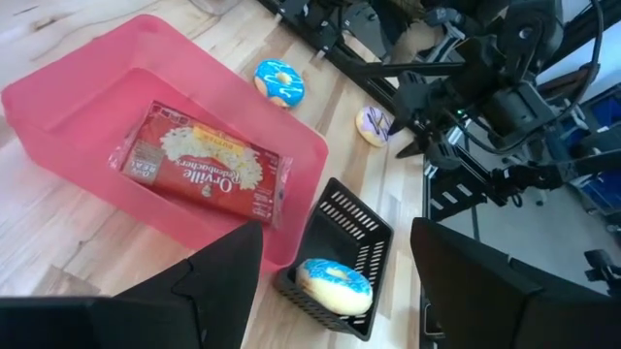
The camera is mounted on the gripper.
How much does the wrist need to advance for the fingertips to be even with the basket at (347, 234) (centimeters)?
28.5
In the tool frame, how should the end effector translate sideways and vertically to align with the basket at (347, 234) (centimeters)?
right: 3.7; down: 16.6
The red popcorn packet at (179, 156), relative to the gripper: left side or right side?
left
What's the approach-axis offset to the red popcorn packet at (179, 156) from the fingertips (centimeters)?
21.8
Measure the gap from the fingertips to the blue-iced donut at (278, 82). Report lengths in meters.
0.401
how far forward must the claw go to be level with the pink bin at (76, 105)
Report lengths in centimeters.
20.7
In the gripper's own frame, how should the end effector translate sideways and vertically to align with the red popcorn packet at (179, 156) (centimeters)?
left: 14.9; down: 3.6
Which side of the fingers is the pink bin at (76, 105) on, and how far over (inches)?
left: 9.3
